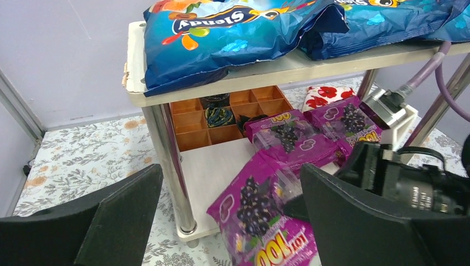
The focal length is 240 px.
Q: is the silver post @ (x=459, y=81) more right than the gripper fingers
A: yes
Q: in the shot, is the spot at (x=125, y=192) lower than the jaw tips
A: yes
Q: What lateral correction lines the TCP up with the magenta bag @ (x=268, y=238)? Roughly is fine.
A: right: 4 centimeters
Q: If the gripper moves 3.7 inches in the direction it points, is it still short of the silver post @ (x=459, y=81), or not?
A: yes
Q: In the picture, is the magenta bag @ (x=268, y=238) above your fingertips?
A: no
